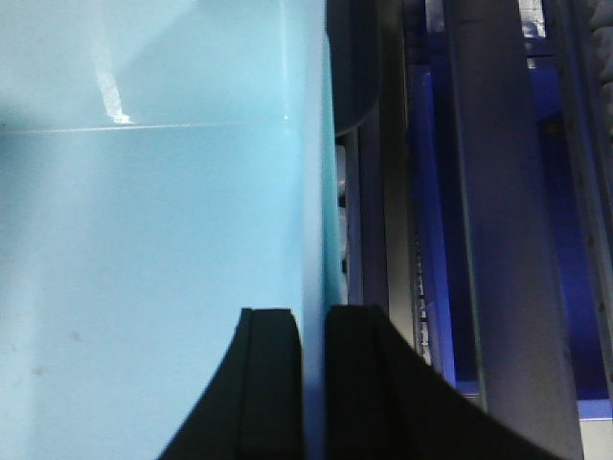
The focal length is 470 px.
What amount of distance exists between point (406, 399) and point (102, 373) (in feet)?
0.55

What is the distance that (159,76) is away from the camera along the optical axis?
0.738ft

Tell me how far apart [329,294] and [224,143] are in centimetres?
14.2

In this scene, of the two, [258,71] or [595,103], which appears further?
[595,103]

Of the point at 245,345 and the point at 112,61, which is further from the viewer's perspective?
the point at 112,61

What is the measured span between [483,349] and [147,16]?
0.22 m

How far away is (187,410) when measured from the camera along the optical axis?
0.708 feet

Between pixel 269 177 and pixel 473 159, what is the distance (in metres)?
0.11

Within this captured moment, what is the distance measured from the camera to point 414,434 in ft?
0.23

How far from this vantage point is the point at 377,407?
0.253 feet

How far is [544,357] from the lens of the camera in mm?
213

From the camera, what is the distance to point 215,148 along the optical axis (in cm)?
23.1

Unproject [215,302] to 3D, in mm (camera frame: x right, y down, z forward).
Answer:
(-40, 38, 207)

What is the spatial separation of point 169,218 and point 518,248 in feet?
0.54

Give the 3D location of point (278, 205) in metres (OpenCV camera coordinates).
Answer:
(-0.015, -0.005, 0.231)

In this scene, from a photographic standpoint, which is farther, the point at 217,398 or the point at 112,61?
the point at 112,61

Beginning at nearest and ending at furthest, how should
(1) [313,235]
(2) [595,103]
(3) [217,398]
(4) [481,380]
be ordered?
(3) [217,398] < (1) [313,235] < (4) [481,380] < (2) [595,103]

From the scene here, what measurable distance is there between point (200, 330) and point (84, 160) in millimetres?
104

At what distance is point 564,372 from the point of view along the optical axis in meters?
0.21

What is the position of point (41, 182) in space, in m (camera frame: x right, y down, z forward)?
(-0.130, -0.016, 0.234)

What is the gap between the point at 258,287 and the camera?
0.21 m

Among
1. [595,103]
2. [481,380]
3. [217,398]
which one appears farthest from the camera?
[595,103]

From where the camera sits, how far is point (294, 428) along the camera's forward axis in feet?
0.24
